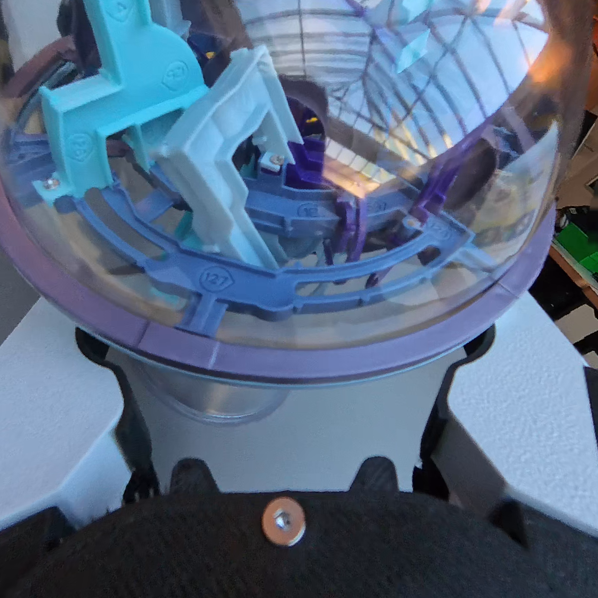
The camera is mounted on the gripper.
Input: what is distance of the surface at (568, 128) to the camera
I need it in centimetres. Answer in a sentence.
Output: Measured from the camera, the surface at (568, 128) is 7.9 cm away.
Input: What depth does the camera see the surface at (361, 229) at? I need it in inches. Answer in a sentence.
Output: The surface at (361, 229) sits 2.9 in from the camera.
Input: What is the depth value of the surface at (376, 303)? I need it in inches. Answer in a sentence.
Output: The camera sees the surface at (376, 303) at a depth of 3.1 in.
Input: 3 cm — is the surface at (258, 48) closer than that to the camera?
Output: No.
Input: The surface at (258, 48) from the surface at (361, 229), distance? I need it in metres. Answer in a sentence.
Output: A string stretched from the surface at (258, 48) to the surface at (361, 229) would measure 0.040 m.
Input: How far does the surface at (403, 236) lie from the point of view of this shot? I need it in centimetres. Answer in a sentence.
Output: Measured from the camera, the surface at (403, 236) is 7.6 cm away.
